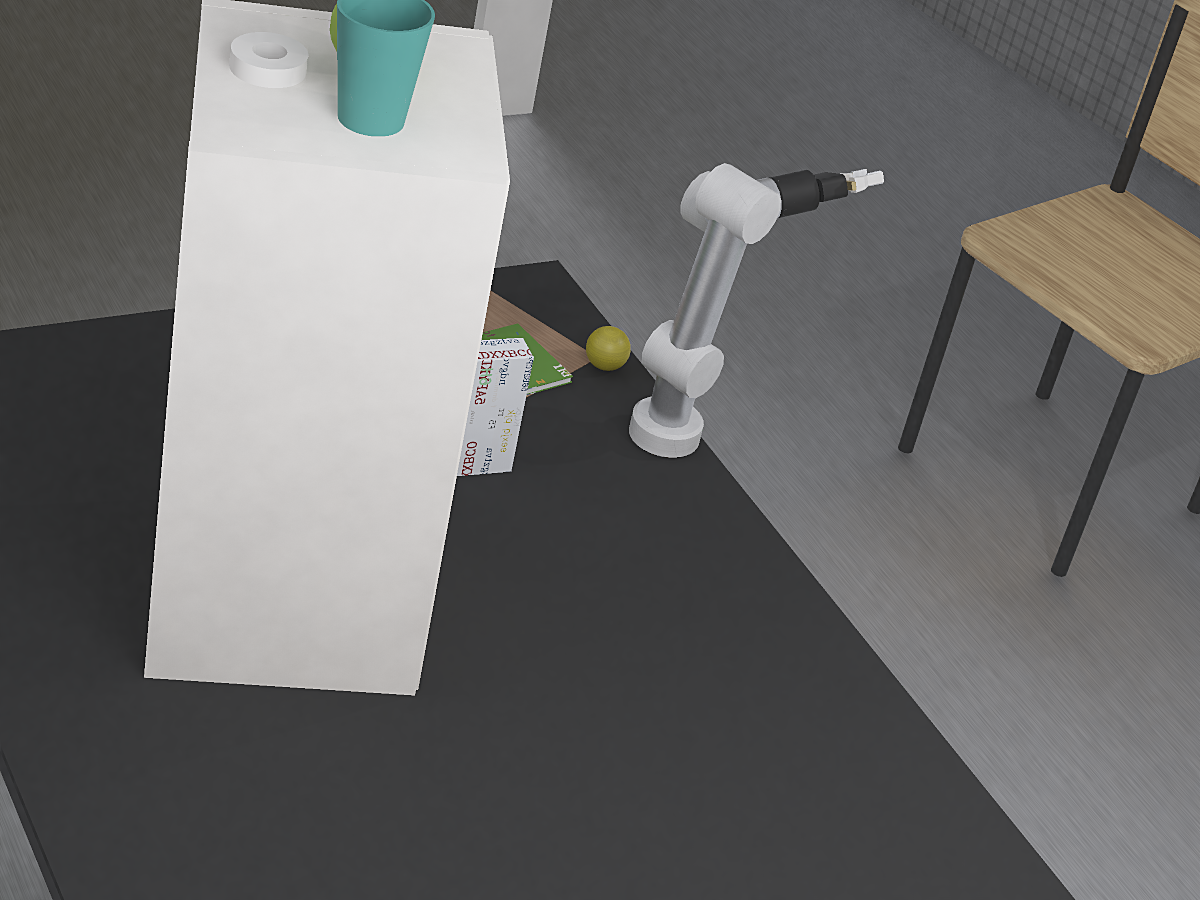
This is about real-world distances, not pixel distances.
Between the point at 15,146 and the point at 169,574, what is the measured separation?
239.6cm

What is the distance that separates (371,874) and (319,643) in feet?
0.87

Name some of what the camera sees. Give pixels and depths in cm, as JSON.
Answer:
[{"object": "cup", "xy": [379, 61], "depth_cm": 201.6}]

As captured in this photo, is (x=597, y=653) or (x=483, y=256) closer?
(x=483, y=256)

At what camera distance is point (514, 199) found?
463.7 centimetres

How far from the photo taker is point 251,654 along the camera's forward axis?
2.35 m

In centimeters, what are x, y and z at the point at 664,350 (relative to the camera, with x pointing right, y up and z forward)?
(7.7, 11.9, 275.9)

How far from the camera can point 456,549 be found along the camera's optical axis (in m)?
2.61

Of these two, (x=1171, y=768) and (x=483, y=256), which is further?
(x=1171, y=768)

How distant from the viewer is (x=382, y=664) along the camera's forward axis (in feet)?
7.81

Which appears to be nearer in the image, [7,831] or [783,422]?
[7,831]

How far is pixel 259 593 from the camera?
2307 mm

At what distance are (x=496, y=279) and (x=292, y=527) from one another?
2.890ft

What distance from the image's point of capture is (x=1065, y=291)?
3.82 m

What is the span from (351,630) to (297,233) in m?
0.48

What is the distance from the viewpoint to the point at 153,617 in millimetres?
2313

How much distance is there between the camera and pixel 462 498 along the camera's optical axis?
268.7 cm

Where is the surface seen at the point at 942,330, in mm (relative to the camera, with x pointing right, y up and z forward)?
(594, 207, 4019)
